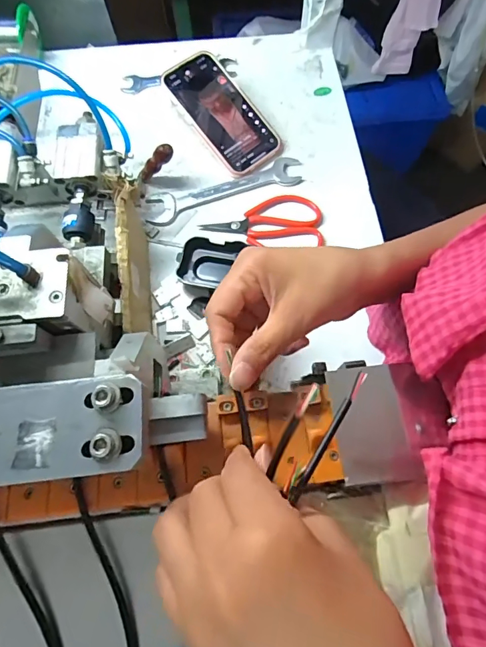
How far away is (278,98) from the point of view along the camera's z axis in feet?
1.634

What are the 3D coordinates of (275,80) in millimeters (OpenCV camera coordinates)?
(41, -322, 504)

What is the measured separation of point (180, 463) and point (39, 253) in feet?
0.488

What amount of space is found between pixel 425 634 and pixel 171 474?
15.3 cm

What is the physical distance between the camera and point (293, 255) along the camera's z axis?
0.253 m

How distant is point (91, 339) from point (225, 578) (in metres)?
0.146

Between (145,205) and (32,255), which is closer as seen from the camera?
(32,255)

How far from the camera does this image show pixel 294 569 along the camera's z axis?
0.174 m

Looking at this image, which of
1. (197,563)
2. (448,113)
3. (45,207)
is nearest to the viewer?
(197,563)

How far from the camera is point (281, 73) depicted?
511mm

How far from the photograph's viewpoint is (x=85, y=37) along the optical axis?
1.493m

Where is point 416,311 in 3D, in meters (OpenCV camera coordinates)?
(0.103, -0.012, 0.256)

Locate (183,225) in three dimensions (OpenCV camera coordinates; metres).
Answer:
(-0.066, -0.115, 0.456)

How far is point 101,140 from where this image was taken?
0.365 metres

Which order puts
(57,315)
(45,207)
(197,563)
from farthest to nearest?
(45,207)
(57,315)
(197,563)

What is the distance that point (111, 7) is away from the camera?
1.308 m

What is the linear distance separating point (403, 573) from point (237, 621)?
0.419ft

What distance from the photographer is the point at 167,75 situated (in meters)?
0.446

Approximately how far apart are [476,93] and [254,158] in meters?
0.824

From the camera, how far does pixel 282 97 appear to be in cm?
49.8

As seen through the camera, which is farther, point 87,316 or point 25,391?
point 87,316

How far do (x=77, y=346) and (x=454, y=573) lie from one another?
0.223 meters

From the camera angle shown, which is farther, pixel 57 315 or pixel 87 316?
pixel 87 316
